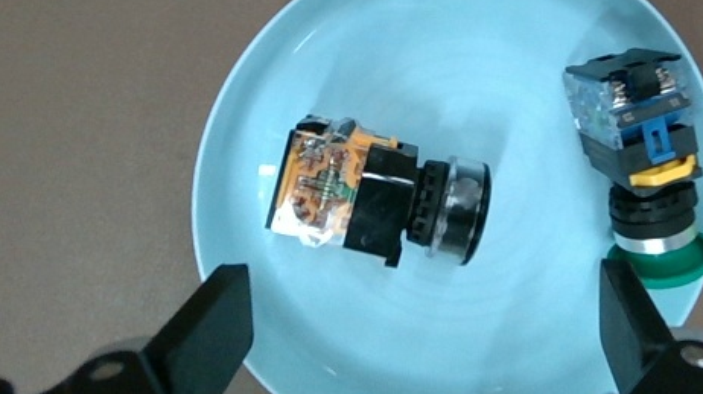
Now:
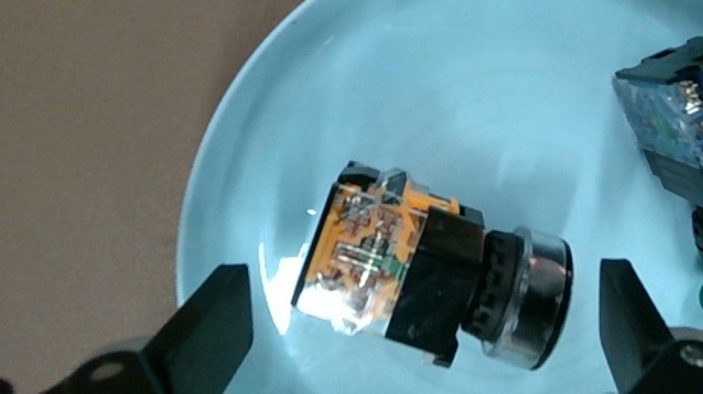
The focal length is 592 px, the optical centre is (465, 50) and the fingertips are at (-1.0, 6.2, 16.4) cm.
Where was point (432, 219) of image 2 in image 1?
[374, 153]
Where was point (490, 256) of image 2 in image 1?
[423, 179]
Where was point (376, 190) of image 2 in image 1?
[328, 134]
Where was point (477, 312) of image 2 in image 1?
[414, 222]
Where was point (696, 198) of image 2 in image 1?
[613, 175]
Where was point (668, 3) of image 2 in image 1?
[616, 18]
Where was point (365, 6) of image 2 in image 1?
out of view
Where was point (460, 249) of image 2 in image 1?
[397, 175]
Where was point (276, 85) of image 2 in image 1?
[285, 46]
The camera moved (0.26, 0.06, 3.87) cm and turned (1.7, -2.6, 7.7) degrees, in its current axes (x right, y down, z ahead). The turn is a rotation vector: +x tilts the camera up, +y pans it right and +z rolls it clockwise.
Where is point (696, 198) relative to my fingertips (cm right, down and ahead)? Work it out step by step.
Match in image 1: (613, 175)
Lens distortion: small
Without the rotation = (613, 175) rotated by (-1.7, 2.6, -7.7) degrees = (660, 172)
Disparity in x = 660 - 696 = -36 px
Pixels from centre = 660 - 465 = 195 px
Depth = (focal length * move right - pixels from centre * move ahead) / disparity = (592 * 0.26 - 195 * 3.87) / (-36) = (153.92 - 754.65) / (-36) = -600.73 / (-36) = 16.7 cm
Right of the camera = (x - centre x) * depth / focal length = (696 - 465) * 16.7 / 592 = 6.5 cm
Down from the camera = (y - centre y) * depth / focal length = (198 - 50) * 16.7 / 592 = 4.2 cm
Offset = (right, down, depth) - fingertips = (6.5, 4.2, 16.7) - (-1.0, 6.2, 16.4) = (7.5, -2.0, 0.3) cm
Would the fingertips close on that exact spot? no
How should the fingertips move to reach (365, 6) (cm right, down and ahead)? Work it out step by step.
Match in image 1: out of view, so can't triangulate
Estimated depth: about 16.6 cm
Right of the camera = (x - centre x) * depth / focal length = (365 - 465) * 16.6 / 592 = -2.8 cm
Down from the camera = (y - centre y) * depth / focal length = (6 - 50) * 16.6 / 592 = -1.2 cm
Offset = (right, down, depth) - fingertips = (-2.8, -1.2, 16.6) - (-1.0, 6.2, 16.4) = (-1.8, -7.4, 0.2) cm
Would the fingertips close on that exact spot? no
